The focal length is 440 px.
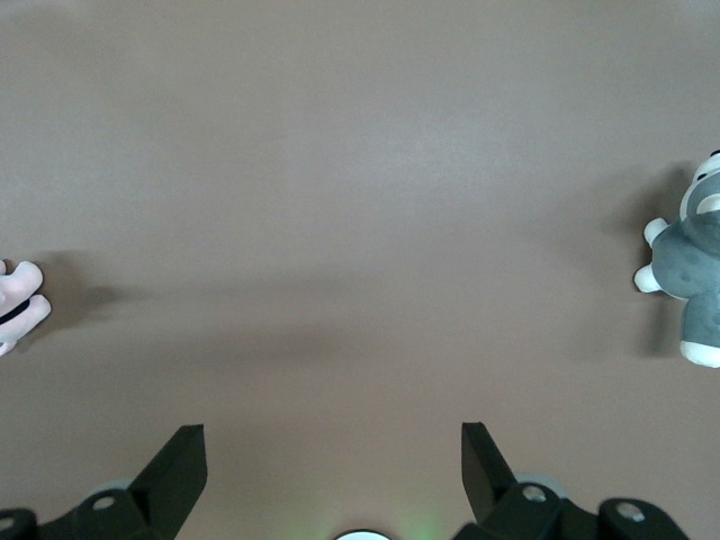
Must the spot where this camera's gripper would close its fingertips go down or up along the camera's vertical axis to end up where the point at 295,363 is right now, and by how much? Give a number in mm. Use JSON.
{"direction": "down", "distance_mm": 86}

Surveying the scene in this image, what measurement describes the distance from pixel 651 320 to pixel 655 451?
0.731 ft

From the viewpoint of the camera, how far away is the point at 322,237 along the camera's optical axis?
0.659 metres

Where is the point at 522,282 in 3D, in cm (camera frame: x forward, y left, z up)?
(66.6, -24.5, -1.7)

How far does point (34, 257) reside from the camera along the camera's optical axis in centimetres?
66.6

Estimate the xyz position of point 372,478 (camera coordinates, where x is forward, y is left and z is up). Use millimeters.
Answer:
(717, -17, -342)

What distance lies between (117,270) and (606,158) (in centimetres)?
75.8

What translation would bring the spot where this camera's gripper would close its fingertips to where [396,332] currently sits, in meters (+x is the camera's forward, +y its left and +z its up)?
(0.516, -0.064, -0.035)

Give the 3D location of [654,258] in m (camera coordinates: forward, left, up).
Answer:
(0.625, -0.422, 0.020)

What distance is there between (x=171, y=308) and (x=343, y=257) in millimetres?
282

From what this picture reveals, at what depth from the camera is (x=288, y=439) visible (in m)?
0.708

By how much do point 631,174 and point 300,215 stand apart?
1.624 feet

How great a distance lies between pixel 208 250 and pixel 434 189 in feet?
1.161

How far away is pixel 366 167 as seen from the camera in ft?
2.109

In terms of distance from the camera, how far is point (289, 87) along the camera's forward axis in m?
0.627

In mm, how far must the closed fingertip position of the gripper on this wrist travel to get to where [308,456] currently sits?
605

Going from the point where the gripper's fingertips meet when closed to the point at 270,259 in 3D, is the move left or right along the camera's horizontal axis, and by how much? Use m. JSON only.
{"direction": "left", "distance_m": 0.130}

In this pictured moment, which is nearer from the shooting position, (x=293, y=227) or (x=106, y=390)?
(x=293, y=227)

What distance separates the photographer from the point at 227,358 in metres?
0.689

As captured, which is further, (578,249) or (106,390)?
(106,390)

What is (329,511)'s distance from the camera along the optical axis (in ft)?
2.384

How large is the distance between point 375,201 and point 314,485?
47.5 cm

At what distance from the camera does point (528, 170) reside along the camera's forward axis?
2.103 ft

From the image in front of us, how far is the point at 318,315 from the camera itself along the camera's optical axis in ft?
2.220
